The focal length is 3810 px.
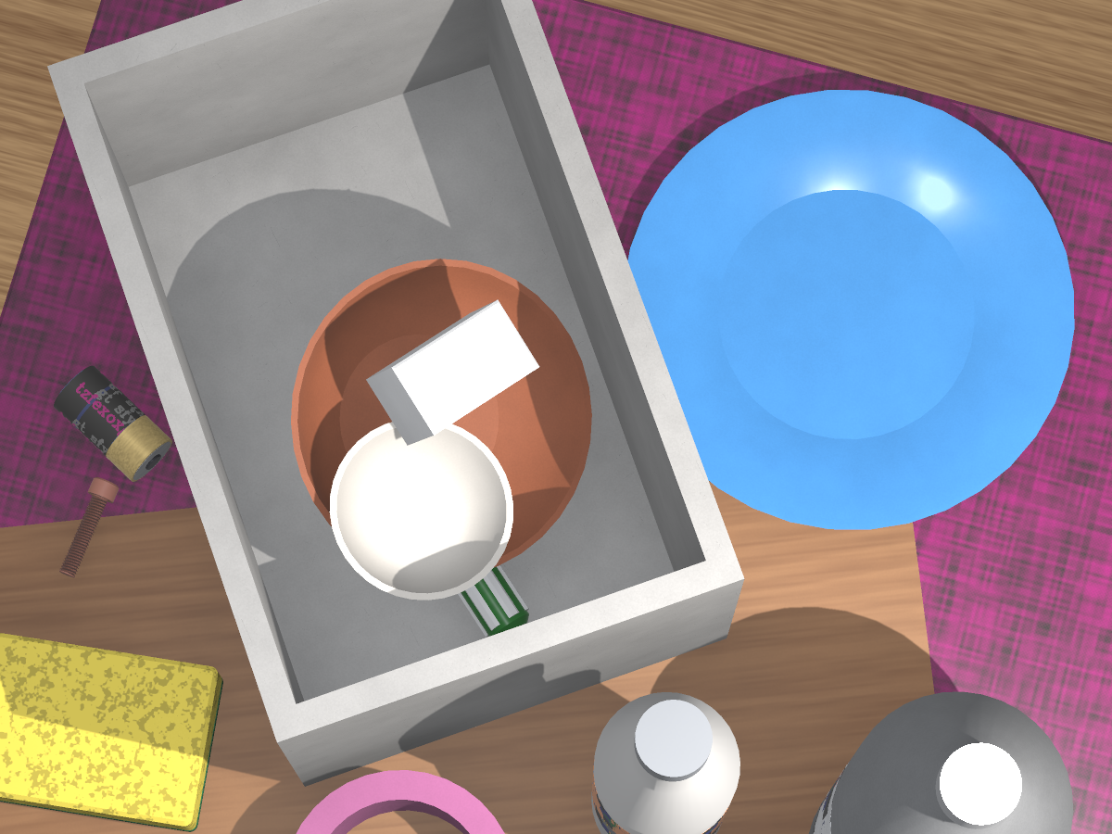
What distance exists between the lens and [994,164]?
68.46 inches

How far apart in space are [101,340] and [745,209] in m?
0.300

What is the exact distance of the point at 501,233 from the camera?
5.728ft

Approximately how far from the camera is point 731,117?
1760mm

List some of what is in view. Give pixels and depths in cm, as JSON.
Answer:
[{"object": "bolt", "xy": [88, 523], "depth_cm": 171.3}, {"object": "bottle", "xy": [951, 774], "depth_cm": 138.8}]

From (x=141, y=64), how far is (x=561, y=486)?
0.269 m

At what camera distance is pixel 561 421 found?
1.697 metres

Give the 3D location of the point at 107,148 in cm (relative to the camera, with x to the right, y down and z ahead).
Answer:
(-18.8, -11.2, 159.3)

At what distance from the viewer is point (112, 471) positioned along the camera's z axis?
1.727 metres

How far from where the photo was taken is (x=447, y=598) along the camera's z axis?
1.712 m

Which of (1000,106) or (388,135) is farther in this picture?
(1000,106)

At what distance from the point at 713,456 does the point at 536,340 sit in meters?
0.097

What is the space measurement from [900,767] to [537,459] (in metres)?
0.320

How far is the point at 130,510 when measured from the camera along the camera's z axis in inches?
67.87

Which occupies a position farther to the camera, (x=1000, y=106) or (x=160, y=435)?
(x=1000, y=106)

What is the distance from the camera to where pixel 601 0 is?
2475 mm

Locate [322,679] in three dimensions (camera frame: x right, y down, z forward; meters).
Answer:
(-0.104, 0.118, 1.705)
